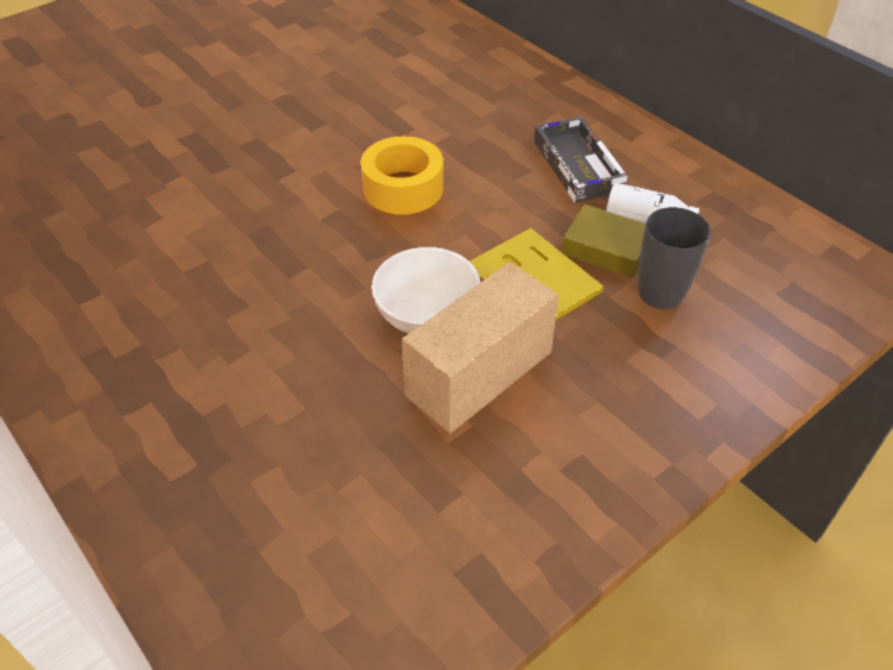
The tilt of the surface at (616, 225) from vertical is 90°.
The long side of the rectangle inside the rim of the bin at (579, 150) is 138 millimeters.
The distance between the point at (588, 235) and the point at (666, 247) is 150 millimeters.
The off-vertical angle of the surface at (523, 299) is 90°.
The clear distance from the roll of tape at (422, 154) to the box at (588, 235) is 195 millimeters.
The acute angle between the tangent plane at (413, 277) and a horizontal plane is 54°.
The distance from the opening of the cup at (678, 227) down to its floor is 104 millimeters.
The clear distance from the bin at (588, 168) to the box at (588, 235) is 38 millimeters.
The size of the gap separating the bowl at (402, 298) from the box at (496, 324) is 12 millimeters.
